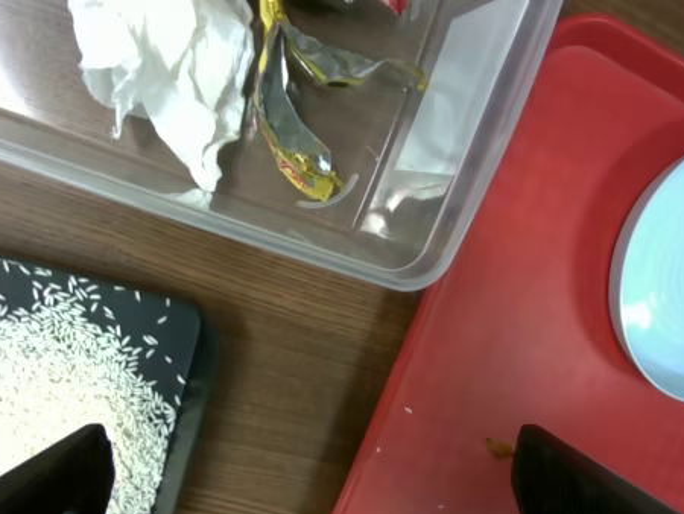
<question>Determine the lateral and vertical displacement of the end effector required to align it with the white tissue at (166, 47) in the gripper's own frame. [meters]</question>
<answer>0.068 m to the left; 0.067 m up</answer>
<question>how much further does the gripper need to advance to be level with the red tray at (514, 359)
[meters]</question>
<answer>0.195 m</answer>
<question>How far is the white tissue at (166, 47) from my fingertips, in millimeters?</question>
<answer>198 mm</answer>
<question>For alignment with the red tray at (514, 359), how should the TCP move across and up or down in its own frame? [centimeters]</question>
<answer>13.0 cm to the right; 12.0 cm down</answer>
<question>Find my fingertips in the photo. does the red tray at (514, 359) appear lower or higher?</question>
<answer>higher</answer>
